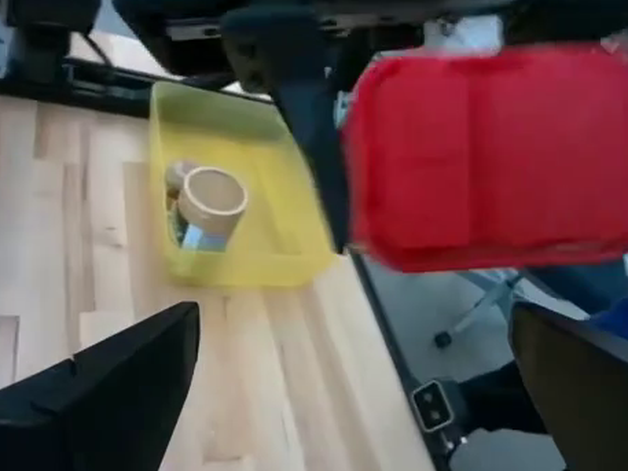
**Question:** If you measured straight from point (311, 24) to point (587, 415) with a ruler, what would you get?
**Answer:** The distance is about 11.9cm.

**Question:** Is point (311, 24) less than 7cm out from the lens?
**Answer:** no

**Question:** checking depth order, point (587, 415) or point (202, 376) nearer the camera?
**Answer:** It looks like point (587, 415) is nearer.

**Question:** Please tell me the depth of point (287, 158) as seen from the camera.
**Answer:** Looks like 63.1cm.

